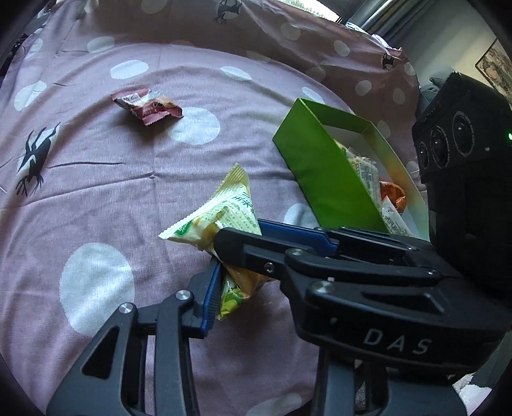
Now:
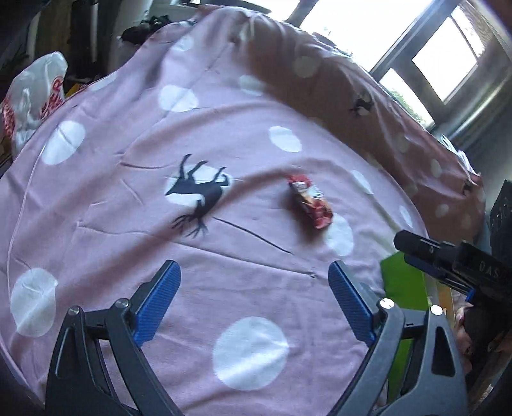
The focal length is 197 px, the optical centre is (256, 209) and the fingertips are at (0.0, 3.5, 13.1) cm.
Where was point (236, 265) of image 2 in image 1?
[66, 198]
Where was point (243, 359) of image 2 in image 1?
[85, 297]
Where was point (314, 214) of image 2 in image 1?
[142, 113]
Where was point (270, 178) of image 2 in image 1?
[102, 107]
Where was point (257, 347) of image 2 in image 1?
[96, 279]
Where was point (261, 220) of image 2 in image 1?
[91, 146]
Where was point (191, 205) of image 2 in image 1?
[26, 168]
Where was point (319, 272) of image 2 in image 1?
[163, 169]
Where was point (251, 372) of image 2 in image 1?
[94, 311]
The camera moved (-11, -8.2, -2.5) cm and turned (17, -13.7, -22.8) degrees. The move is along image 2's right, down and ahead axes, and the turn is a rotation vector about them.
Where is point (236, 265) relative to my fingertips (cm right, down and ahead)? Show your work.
Match in image 1: (66, 198)
Lens distortion: too large to triangulate
Depth by eye: about 17.9 cm
Right of the camera: about -1.9 cm
Down from the camera: about 5.3 cm
From the fingertips = (right, down, depth) - fingertips = (-1.9, 5.3, 17.9) - (0.0, 3.5, 13.1) = (-1.9, 1.8, 4.8) cm
Between the fingers? no
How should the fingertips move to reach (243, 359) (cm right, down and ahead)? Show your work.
Match in image 1: (85, 297)
Lens distortion: too large to triangulate
Depth by eye: about 12.8 cm
Right of the camera: about -1.1 cm
Down from the camera: about 12.5 cm
From the fingertips = (right, down, depth) - fingertips = (-1.1, 12.5, 12.8) - (0.0, 3.5, 13.1) = (-1.1, 9.0, -0.3) cm
Between the fingers? no
